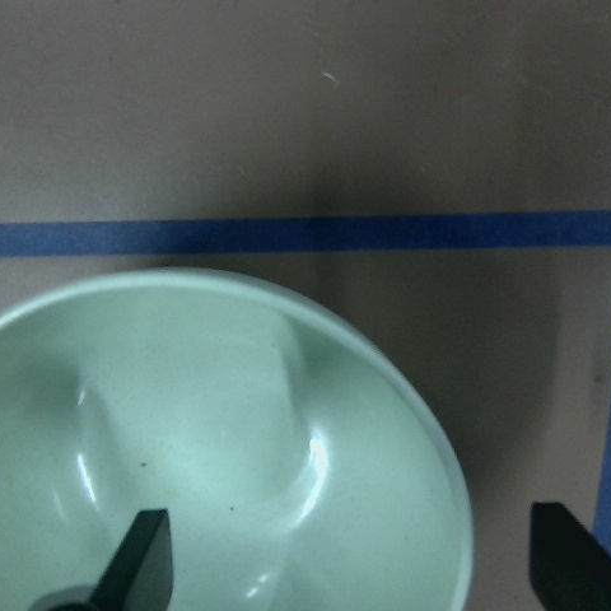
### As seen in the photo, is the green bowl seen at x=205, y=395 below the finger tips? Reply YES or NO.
NO

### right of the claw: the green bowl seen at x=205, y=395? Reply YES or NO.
NO

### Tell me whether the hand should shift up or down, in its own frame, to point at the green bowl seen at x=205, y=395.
up

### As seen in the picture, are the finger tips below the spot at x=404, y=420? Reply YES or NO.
YES

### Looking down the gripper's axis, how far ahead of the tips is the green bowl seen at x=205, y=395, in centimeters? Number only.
2.6

